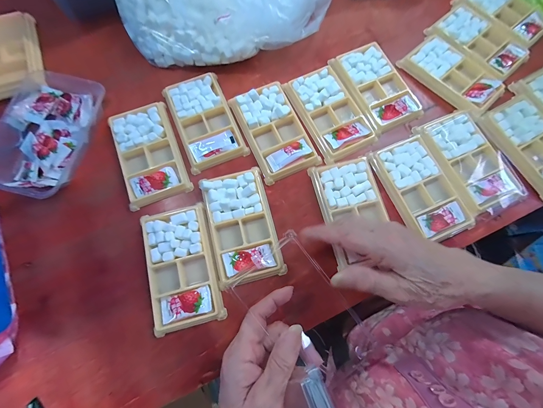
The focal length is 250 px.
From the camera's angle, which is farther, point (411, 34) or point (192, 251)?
point (411, 34)

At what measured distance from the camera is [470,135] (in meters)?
0.330

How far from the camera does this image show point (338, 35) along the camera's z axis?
38.9 cm

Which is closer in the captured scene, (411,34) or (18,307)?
(18,307)

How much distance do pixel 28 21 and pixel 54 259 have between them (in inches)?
14.26

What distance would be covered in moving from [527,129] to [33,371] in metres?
0.668

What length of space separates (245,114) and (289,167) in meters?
0.096

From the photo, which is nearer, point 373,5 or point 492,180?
point 492,180

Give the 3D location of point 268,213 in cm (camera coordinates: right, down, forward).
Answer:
(-0.4, 1.1, 30.7)

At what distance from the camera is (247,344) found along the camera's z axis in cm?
20.9

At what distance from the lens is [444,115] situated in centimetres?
34.0

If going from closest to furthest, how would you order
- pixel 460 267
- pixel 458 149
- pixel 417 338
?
1. pixel 460 267
2. pixel 417 338
3. pixel 458 149

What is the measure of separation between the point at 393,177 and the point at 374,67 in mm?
169

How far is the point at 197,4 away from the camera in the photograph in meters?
0.327

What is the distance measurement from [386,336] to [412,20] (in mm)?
483

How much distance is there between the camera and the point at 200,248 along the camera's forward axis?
11.26 inches

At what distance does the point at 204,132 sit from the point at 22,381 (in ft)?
1.129

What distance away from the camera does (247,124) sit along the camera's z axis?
326 mm

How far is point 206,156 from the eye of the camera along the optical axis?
320 millimetres

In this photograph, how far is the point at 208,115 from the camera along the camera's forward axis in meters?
0.338

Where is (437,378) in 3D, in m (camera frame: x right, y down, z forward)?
(0.171, 0.180, 0.255)

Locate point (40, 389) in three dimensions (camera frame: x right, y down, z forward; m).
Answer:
(-0.246, 0.196, 0.261)

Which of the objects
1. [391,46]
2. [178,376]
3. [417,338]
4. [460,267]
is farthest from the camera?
[391,46]
